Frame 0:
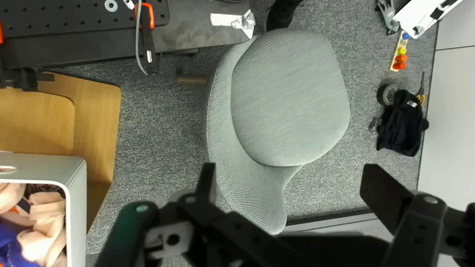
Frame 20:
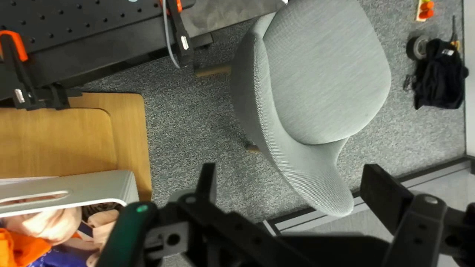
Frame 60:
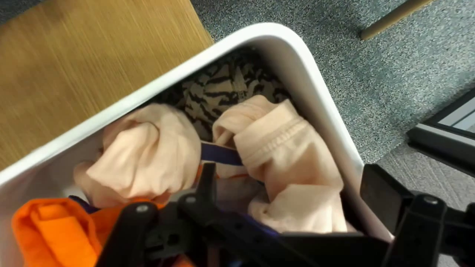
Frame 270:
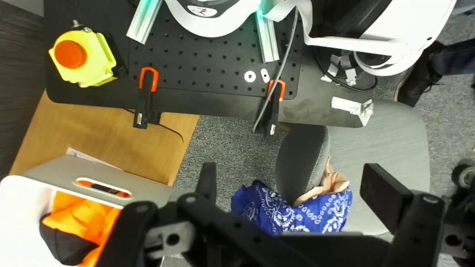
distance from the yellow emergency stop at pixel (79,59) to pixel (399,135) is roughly 86.9 cm
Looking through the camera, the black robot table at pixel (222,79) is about 49.4 cm away.
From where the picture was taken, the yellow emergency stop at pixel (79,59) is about 40.4 cm away.
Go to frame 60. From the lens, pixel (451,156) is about 80.8 cm away.
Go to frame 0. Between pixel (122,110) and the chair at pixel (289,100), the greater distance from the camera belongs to pixel (122,110).
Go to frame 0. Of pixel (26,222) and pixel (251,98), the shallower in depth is pixel (26,222).
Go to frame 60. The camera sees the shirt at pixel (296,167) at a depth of 15.2 cm.
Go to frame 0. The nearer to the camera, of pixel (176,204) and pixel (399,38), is pixel (176,204).
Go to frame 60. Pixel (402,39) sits 93.0 cm from the camera.
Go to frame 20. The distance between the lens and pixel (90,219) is 41.1 cm.
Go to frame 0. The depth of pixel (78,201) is 50.3 cm.
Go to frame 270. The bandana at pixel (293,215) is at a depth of 50.5 cm.
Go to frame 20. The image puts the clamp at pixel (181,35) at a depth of 39.2 cm.
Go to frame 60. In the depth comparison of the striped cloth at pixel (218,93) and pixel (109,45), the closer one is the striped cloth at pixel (218,93).
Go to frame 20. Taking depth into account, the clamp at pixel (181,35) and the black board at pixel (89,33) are 13.3 cm apart.
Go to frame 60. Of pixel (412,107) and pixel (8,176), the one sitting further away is pixel (412,107).
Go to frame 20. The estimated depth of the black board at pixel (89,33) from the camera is 39.5 cm.
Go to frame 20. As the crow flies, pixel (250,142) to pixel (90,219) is 94.0 cm.
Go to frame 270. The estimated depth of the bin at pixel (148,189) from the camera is 56.9 cm.
